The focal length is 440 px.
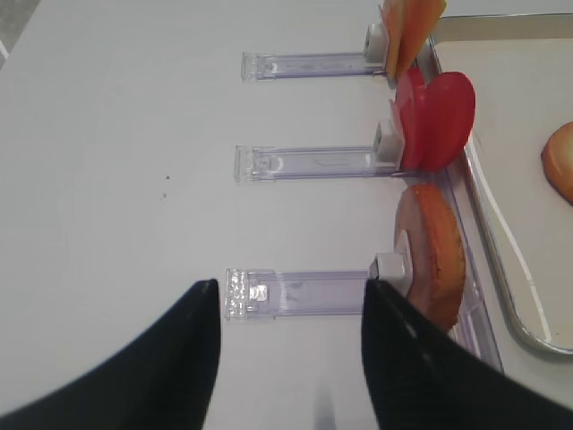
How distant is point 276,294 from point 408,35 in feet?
0.910

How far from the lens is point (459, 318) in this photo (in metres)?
0.312

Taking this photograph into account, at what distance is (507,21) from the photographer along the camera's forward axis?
18.93 inches

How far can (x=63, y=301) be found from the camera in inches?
13.14

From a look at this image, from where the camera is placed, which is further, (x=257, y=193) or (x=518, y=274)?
(x=257, y=193)

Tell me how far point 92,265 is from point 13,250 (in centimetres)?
7.1

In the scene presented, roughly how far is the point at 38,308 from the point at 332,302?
220 mm

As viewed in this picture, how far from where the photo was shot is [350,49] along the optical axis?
0.496 meters

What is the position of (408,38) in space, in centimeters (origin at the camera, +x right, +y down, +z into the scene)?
(11.7, -15.1, 42.7)

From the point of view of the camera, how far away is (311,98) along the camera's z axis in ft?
1.488

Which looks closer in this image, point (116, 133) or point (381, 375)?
point (381, 375)

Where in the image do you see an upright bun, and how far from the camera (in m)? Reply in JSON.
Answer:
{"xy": [434, 255], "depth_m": 0.240}

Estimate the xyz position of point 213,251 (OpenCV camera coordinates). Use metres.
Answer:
(-0.060, 0.045, 0.353)

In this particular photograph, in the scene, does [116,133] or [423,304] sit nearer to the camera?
[423,304]

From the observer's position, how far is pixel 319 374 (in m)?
0.295

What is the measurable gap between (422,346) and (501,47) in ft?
1.599

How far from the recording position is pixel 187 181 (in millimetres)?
398

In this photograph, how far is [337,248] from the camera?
1.149 feet
